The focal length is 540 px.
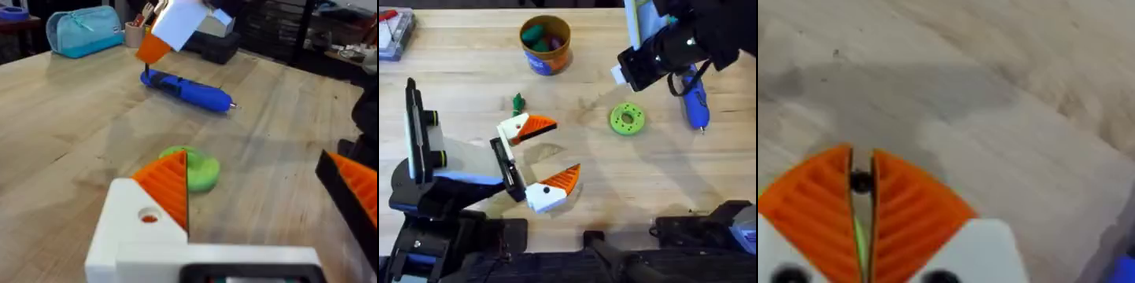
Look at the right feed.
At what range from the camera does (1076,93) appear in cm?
39.8

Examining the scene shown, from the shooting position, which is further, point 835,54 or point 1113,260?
point 1113,260

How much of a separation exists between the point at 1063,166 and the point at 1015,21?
108 mm

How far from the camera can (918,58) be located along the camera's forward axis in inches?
14.21

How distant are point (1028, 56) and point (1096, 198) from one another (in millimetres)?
115

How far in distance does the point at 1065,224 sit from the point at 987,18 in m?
0.157

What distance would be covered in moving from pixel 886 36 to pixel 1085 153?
0.165m

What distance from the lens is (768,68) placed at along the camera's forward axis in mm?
332

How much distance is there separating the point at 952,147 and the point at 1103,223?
12.7 centimetres

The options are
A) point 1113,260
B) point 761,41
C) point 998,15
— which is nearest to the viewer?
point 761,41

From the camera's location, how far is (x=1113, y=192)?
41.6 centimetres

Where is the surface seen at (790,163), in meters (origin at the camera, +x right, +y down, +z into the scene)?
(-0.102, 0.015, 0.344)

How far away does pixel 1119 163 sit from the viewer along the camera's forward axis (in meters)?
0.414

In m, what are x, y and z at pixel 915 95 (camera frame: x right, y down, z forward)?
(-0.021, -0.031, 0.363)

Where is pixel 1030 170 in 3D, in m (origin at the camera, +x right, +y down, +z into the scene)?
(0.057, 0.020, 0.395)

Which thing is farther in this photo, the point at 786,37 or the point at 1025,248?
the point at 1025,248

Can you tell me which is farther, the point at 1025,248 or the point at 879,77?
the point at 1025,248

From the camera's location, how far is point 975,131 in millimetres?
379

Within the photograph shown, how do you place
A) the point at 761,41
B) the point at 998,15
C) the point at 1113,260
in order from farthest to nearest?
the point at 1113,260 → the point at 998,15 → the point at 761,41

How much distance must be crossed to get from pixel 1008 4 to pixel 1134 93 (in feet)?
0.368

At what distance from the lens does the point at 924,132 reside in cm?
36.8

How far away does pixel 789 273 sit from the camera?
0.146 metres

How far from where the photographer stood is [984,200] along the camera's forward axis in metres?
0.388
